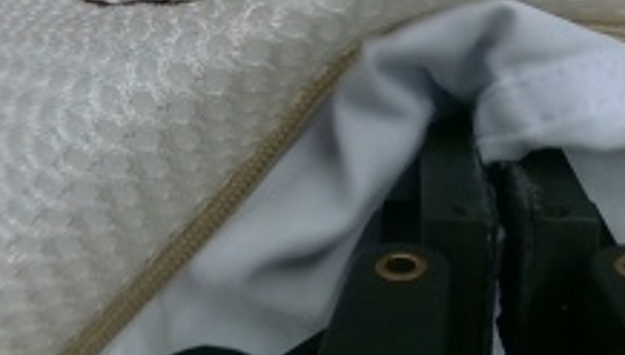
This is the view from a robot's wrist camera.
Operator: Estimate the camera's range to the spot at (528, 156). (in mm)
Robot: 82 mm
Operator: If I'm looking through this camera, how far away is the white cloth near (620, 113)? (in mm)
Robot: 74 mm
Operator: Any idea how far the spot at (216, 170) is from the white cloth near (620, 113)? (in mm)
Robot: 75 mm
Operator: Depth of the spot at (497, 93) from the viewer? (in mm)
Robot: 80 mm
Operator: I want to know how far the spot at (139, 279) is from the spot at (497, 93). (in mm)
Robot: 67 mm
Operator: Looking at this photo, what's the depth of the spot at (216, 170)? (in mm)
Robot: 122 mm
